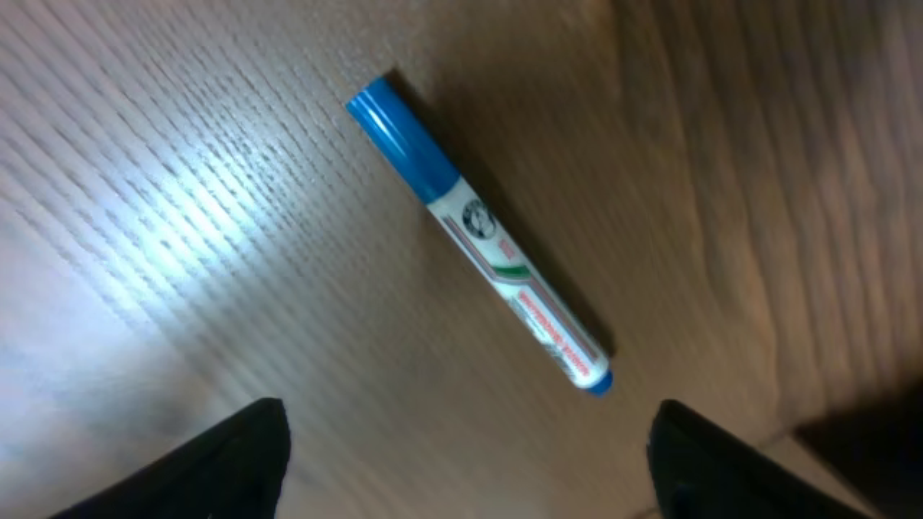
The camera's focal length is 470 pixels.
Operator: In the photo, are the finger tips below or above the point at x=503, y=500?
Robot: Above.
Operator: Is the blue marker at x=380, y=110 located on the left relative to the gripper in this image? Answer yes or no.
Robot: Yes.
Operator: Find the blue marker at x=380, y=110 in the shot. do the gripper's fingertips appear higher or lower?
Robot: Lower.
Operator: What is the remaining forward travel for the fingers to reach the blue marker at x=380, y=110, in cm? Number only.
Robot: 6.8
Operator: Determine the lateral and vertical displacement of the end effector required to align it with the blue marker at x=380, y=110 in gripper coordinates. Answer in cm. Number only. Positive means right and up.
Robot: [-2.4, 5.2]
